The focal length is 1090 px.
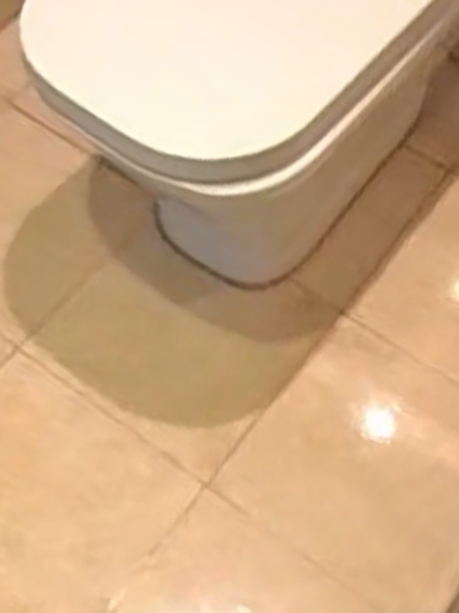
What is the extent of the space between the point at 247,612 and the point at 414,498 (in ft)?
0.652

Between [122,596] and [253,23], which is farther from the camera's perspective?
[253,23]

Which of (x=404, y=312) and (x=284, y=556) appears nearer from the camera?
(x=284, y=556)

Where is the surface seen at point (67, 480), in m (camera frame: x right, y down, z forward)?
(-0.157, 0.166, 1.081)

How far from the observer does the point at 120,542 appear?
106.1 centimetres

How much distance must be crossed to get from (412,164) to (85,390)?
0.450 m

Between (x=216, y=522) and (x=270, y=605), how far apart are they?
0.090 meters

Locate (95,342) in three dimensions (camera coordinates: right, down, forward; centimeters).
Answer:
(-14.0, 3.6, 115.2)

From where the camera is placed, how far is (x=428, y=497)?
110.4 centimetres

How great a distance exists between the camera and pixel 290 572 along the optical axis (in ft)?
3.507

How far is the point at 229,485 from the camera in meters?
1.101

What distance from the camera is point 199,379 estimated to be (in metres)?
1.148

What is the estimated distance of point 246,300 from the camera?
118.3 cm

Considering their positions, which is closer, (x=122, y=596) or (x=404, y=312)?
(x=122, y=596)

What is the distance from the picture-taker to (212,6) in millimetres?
1172

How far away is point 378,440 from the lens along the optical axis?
1131 millimetres

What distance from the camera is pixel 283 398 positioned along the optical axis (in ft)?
3.776

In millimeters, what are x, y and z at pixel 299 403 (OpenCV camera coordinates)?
(72, 98, 1150)

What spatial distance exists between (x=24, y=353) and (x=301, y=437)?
0.298 metres

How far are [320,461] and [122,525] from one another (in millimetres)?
209

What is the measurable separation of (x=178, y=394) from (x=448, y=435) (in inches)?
10.88
